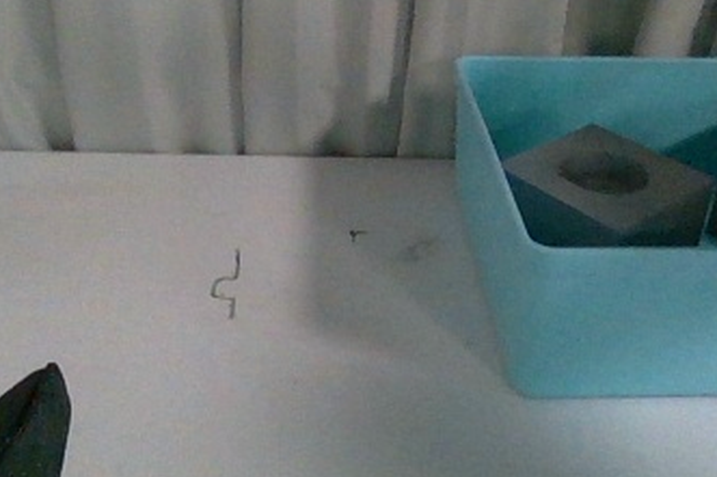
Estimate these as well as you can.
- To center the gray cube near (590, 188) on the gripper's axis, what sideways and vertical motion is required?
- 0.146 meters right, then 0.175 meters down
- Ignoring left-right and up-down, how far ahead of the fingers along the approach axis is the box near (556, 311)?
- ~0.261 meters
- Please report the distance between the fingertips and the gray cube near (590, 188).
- ~0.422 meters
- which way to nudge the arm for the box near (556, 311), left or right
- Right
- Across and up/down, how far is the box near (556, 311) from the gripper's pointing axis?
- 0.106 meters right, then 0.192 meters down
